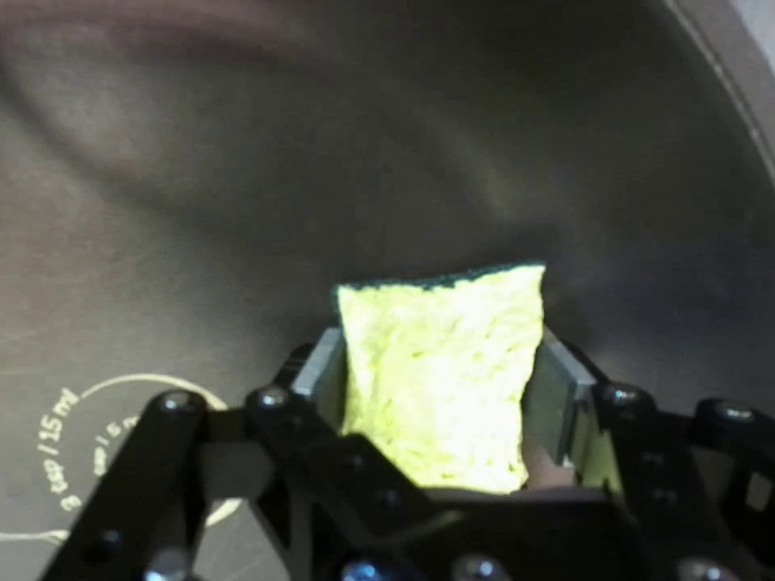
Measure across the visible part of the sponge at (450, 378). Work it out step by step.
Physical size ≈ 4.6 cm
Edges: (348, 378), (529, 378)
Apparent size = 529 - 348 = 181 px
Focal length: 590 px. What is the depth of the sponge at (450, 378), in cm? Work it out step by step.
Depth = focal length * physical size / apparent size = 590 * 4.6 / 181 = 15.0 cm
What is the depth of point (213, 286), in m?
0.155
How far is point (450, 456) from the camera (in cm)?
15.0
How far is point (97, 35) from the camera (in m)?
0.130
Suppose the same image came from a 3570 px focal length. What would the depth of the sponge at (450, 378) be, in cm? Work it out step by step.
Depth = focal length * physical size / apparent size = 3570 * 4.6 / 181 = 90.7 cm
